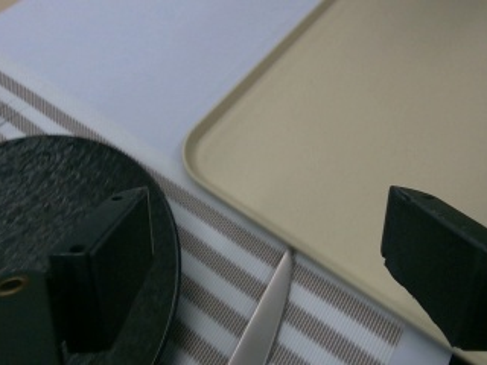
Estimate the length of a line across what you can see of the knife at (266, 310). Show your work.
Real size ≈ 1.5 cm
Edge pixels: (257, 306), (280, 317)
Size in the image = √((280 − 257)² + (317 − 306)²) = 25 px
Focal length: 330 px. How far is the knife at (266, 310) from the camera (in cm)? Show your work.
Distance = focal length × real size / size in the image = 330 × 1.5 / 25 = 19.8 cm
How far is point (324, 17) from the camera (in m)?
0.332
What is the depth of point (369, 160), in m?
0.243
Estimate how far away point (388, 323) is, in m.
0.188
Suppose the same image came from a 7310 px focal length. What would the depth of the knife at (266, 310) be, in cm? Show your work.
Distance = focal length × real size / size in the image = 7310 × 1.5 / 25 = 438.6 cm
